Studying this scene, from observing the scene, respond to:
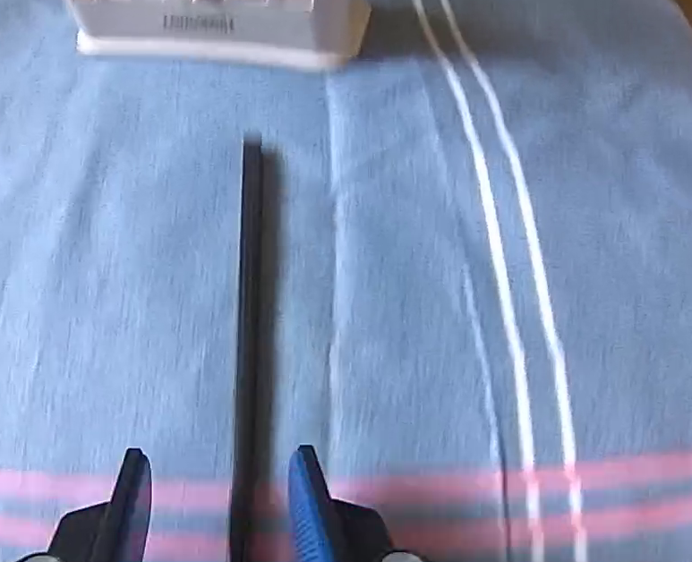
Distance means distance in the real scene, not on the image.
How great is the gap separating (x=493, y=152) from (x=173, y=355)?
13.5 cm

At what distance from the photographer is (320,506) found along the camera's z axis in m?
0.10

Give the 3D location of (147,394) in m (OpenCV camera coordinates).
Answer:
(-0.057, 0.033, 0.150)

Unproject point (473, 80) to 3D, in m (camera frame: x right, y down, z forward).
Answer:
(0.056, -0.084, 0.218)

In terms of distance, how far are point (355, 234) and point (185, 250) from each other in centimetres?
5.6

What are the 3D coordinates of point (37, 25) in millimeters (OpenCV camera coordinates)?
(-160, -146, 245)

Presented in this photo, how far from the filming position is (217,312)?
164mm

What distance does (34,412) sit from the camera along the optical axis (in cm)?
14.4

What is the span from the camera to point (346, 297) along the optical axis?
169 millimetres

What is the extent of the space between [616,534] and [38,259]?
0.21 m

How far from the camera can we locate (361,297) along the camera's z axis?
0.554 ft

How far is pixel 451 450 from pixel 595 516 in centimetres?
4.9

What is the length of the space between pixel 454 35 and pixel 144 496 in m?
0.23

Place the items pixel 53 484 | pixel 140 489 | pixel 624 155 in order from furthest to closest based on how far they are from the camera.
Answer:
pixel 624 155
pixel 53 484
pixel 140 489

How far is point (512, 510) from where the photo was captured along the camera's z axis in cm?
13.8

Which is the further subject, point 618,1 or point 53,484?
point 618,1

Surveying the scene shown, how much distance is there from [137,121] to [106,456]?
0.14 meters

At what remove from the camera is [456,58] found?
225 millimetres

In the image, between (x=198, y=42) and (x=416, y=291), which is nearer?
(x=416, y=291)

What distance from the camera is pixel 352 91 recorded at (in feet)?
0.70

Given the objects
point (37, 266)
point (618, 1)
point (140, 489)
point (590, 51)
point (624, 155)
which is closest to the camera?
point (140, 489)

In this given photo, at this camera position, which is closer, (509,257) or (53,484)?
(53,484)

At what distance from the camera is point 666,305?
0.17 meters
